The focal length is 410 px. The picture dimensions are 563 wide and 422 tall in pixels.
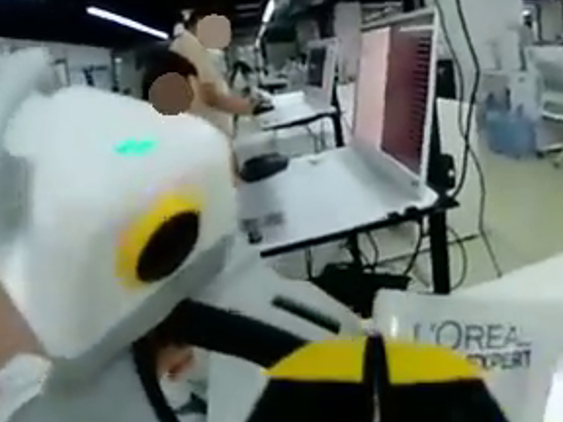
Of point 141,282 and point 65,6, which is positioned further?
point 65,6

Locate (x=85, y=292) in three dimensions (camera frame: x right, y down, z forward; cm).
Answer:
(-4.6, 2.0, 8.7)

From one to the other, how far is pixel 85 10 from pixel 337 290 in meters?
4.867

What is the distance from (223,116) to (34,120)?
1680 mm

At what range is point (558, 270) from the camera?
0.483m

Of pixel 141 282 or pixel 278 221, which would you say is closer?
pixel 141 282

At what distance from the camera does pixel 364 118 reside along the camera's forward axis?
70.5 centimetres

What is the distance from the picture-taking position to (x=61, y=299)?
0.277ft

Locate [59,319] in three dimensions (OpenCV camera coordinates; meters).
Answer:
(-0.054, 0.027, 0.086)

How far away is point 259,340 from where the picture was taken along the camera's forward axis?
0.466 feet

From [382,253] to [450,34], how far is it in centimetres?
270.5

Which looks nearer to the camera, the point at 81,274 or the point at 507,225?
the point at 81,274

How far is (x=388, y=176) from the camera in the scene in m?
0.605

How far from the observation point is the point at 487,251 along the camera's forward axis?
189.1 centimetres

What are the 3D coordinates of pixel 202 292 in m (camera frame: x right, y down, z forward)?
(-0.029, 0.029, 0.143)

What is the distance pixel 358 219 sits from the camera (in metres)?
0.510

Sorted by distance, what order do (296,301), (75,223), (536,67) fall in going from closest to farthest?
(75,223)
(296,301)
(536,67)

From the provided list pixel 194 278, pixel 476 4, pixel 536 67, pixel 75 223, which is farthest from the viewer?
pixel 476 4

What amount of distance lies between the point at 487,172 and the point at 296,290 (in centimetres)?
318.7

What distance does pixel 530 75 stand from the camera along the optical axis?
9.232ft

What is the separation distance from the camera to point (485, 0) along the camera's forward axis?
3.360 metres

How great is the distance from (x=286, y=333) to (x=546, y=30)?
537.4 centimetres

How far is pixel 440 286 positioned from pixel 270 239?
0.389 meters
